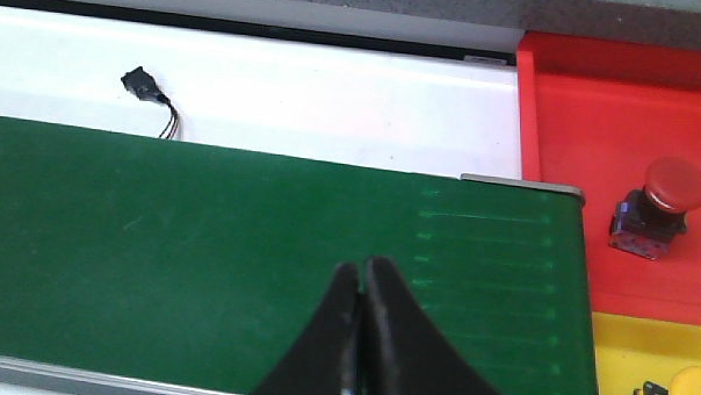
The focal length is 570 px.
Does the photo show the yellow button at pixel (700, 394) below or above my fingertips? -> below
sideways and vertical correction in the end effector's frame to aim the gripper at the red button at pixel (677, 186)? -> right: 194 mm and down: 74 mm
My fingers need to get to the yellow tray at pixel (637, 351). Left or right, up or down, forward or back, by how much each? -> right: 175 mm, down: 177 mm and forward: 196 mm
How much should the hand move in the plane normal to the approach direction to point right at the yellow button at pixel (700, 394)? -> right: 166 mm and down: 142 mm
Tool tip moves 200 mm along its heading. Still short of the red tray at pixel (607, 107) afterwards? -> yep
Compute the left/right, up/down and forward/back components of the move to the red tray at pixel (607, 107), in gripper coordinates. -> right: 210 mm, down: 66 mm and forward: 367 mm
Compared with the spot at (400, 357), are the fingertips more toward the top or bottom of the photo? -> top
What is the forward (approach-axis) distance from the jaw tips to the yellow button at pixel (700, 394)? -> around 122 mm
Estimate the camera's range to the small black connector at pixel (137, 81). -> around 482 mm
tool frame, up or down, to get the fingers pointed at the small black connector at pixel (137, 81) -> down
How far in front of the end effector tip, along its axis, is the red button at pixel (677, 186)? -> around 222 mm
